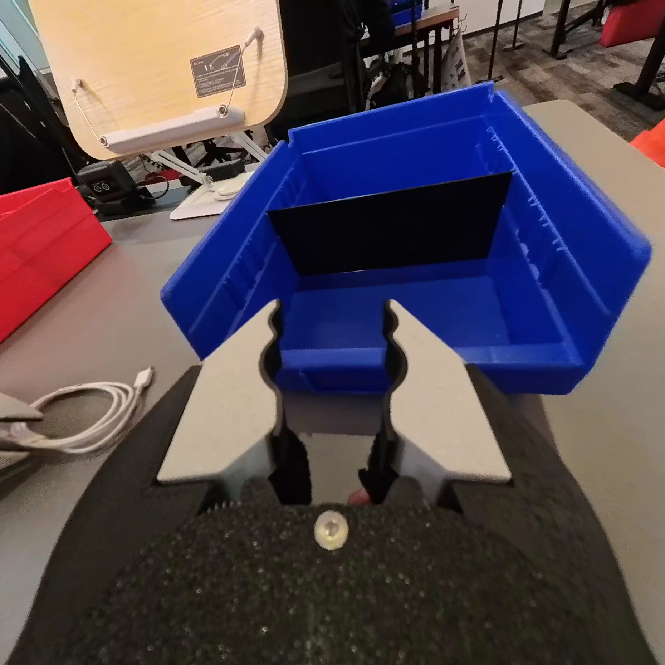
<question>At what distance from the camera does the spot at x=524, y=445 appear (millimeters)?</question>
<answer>Relative to the camera, the spot at x=524, y=445 sits at a depth of 67mm.</answer>
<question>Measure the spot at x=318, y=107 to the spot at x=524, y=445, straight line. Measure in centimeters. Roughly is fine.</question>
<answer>In the real scene, the spot at x=318, y=107 and the spot at x=524, y=445 are separated by 185cm, point to point.</answer>
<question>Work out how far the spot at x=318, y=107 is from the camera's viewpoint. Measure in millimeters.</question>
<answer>The spot at x=318, y=107 sits 1480mm from the camera.</answer>
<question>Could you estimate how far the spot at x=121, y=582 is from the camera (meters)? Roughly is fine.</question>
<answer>Seen from the camera, the spot at x=121, y=582 lies at a depth of 0.04m.</answer>
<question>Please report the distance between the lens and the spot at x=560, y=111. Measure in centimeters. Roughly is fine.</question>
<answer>The estimated depth of the spot at x=560, y=111 from the camera is 44cm.</answer>
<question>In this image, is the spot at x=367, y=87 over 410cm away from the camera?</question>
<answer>no</answer>
